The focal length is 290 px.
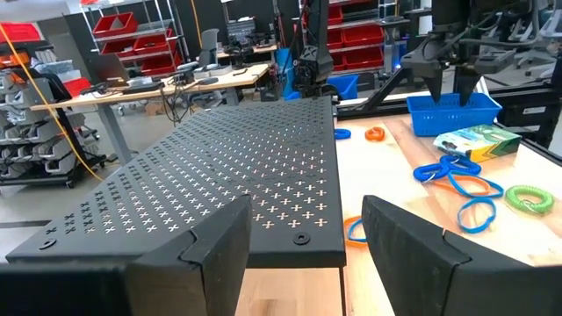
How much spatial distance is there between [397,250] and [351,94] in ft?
6.707

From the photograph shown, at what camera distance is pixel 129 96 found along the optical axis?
1.962m

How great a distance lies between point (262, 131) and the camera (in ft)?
1.038

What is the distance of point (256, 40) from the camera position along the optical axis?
11.637 ft

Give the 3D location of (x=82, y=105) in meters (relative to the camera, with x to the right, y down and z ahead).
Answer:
(-1.458, -0.400, 2.049)

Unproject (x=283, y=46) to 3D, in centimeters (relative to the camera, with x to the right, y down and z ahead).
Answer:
(-0.3, -143.8, 358.7)

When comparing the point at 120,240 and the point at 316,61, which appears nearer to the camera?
the point at 120,240

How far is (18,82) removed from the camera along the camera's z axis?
7.206 feet

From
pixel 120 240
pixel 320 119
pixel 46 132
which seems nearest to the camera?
pixel 120 240

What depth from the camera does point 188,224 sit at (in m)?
0.182

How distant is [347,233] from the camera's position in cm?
34.8

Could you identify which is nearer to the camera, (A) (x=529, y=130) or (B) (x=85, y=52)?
(A) (x=529, y=130)

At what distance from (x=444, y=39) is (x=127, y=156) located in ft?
9.361

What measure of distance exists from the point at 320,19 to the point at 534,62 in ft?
14.002

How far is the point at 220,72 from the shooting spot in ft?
7.398

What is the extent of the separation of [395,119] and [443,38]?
224 mm

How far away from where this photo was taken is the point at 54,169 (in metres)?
2.464

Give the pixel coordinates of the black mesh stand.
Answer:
(219,175)
